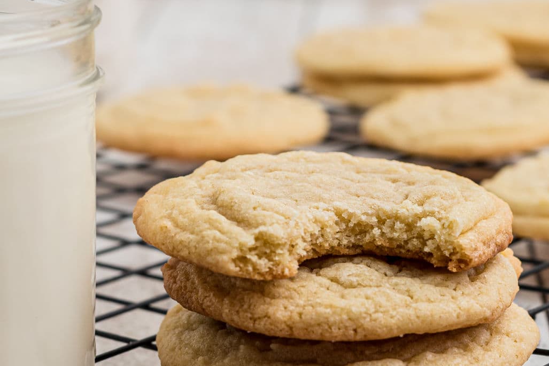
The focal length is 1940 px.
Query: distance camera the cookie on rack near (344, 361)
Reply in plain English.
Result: Close to 45.7 cm.
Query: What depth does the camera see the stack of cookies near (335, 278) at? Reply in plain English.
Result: The depth is 45.9 cm.
